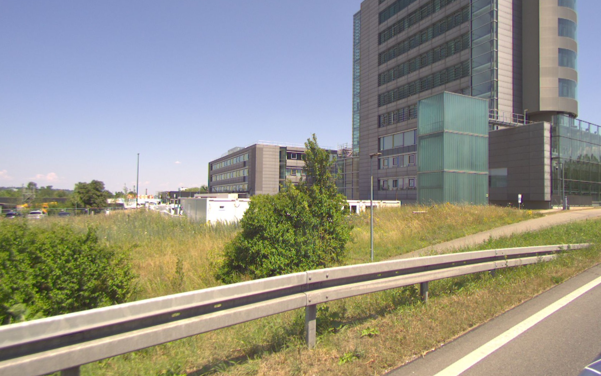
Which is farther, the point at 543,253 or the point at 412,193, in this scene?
the point at 412,193

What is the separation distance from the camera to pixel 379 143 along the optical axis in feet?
209

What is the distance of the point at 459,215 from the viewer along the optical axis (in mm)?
27734

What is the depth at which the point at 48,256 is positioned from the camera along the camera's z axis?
35.3ft

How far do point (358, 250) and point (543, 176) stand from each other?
28209 millimetres

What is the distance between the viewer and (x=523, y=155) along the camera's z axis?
39.3 meters

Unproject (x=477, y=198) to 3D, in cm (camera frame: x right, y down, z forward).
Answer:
(1632, 98, 3406)

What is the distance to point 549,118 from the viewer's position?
44984 millimetres

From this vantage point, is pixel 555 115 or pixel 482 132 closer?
pixel 482 132

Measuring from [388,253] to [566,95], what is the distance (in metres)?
38.7

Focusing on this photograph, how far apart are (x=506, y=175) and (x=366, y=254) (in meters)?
30.6

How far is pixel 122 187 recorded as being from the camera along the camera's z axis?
68.9 meters

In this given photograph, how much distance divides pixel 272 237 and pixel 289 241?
76 centimetres

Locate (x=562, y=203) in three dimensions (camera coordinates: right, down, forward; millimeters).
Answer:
(27583, 1577, 38909)

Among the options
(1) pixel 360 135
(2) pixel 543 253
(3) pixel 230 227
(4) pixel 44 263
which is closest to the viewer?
(2) pixel 543 253

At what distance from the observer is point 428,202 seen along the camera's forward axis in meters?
31.9

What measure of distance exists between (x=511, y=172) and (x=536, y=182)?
288 centimetres

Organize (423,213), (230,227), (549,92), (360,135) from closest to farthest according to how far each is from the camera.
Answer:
(230,227) → (423,213) → (549,92) → (360,135)

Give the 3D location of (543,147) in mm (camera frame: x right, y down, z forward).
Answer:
(24719, -3935, 37483)

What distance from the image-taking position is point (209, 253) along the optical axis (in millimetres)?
18216

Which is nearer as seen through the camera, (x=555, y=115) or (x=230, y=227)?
(x=230, y=227)

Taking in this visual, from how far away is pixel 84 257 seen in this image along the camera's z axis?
10960 millimetres

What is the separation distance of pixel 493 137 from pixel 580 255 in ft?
128
